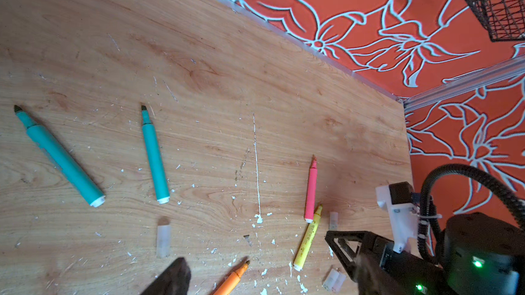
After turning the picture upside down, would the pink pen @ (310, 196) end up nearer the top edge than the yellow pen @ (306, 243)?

No.

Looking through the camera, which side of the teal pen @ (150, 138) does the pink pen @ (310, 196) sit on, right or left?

Right.

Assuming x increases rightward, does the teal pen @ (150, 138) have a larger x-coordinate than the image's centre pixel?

No.

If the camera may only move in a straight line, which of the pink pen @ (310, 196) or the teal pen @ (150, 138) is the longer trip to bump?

The pink pen.

